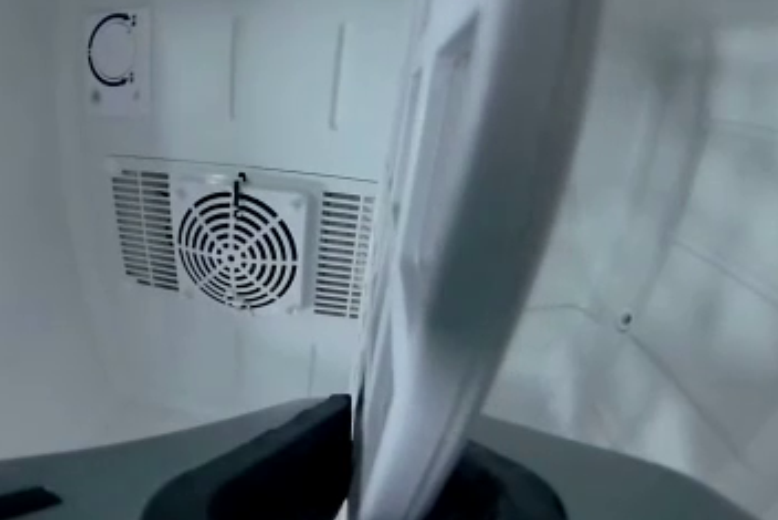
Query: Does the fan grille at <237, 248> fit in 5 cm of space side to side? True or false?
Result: false
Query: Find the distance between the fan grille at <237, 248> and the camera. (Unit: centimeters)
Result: 20.2 cm
